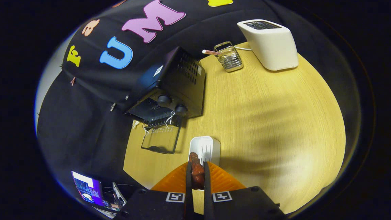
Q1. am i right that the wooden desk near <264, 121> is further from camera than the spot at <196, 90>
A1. No

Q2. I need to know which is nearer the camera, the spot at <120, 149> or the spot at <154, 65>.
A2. The spot at <154, 65>

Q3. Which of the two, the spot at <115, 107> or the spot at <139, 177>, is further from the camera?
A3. The spot at <115, 107>

